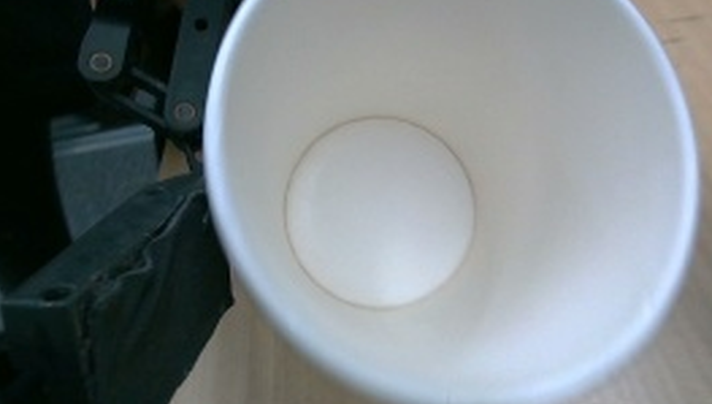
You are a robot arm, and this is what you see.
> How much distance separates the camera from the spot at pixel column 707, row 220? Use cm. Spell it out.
twenty-three centimetres
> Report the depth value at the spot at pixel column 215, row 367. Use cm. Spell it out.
twenty-four centimetres
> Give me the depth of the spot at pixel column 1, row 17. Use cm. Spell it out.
twenty-eight centimetres
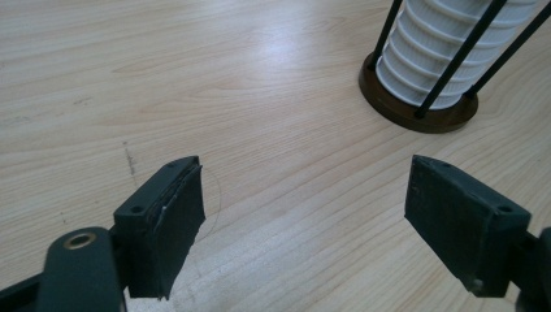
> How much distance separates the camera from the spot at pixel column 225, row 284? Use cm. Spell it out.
sixteen centimetres
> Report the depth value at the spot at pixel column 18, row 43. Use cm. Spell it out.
twenty-five centimetres
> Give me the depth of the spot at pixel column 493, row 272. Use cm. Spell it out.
seven centimetres
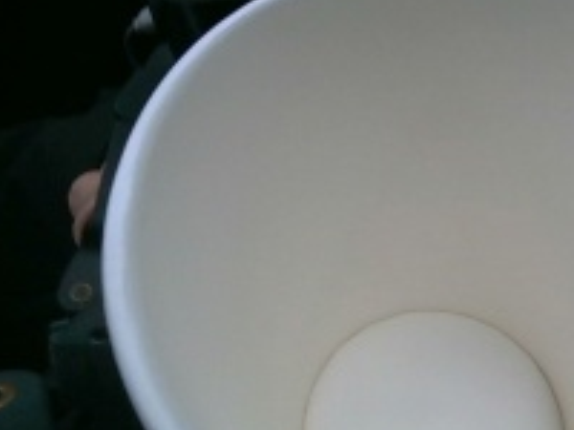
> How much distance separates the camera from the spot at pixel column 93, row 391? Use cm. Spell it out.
seven centimetres
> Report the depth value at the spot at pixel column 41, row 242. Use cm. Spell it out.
thirty centimetres
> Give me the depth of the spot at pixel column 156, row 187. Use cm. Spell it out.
seven centimetres
